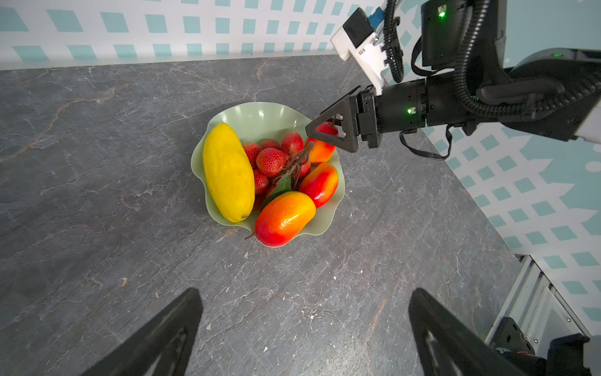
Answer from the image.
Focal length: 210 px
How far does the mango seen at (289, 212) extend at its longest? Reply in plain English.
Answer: The longest side of the mango seen at (289, 212) is approximately 0.076 meters.
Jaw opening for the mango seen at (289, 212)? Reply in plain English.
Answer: To fit around the mango seen at (289, 212), the fingers should spread 0.049 meters.
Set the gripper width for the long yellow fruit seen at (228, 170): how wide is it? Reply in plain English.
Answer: Measured across, the long yellow fruit seen at (228, 170) comes to 0.054 meters.
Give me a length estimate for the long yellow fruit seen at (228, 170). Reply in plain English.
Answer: The overall length of the long yellow fruit seen at (228, 170) works out to 0.113 meters.
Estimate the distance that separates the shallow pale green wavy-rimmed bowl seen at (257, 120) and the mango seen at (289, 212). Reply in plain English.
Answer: The direct distance between the shallow pale green wavy-rimmed bowl seen at (257, 120) and the mango seen at (289, 212) works out to 0.183 meters.
